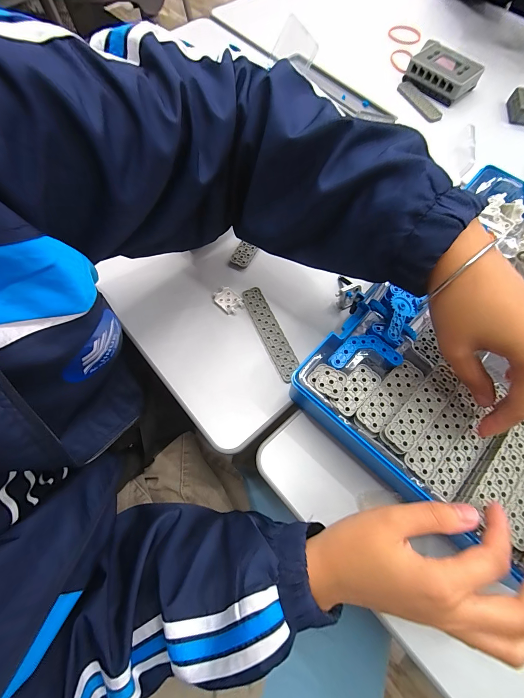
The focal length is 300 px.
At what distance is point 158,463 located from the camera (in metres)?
0.45

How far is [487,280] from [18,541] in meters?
0.34

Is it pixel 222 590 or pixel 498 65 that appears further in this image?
pixel 498 65

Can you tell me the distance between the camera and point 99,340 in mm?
234

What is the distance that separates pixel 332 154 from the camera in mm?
214

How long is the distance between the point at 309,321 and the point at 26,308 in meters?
0.27

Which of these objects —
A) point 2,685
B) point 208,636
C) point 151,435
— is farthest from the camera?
point 151,435

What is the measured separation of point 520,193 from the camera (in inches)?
13.49

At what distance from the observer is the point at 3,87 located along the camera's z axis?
0.14 m

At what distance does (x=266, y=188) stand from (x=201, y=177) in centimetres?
5.4

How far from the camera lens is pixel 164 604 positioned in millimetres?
236

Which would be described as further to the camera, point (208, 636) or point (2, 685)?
point (208, 636)

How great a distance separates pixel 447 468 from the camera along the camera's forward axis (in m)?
0.26

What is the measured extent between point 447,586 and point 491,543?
0.143 feet

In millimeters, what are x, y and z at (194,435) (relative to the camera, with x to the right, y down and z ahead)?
(-116, 149, 513)

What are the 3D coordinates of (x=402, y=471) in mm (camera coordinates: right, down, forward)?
(113, 99, 239)

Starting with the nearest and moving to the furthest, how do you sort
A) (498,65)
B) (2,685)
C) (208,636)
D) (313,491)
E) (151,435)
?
(2,685) < (208,636) < (313,491) < (151,435) < (498,65)

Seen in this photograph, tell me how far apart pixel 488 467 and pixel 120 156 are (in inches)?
14.18

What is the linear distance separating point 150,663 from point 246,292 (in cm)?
36.3

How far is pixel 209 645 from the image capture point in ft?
0.73

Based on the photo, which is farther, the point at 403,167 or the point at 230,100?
the point at 230,100

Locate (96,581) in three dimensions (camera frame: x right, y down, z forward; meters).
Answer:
(-0.145, 0.204, 0.260)

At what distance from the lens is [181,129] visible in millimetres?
207
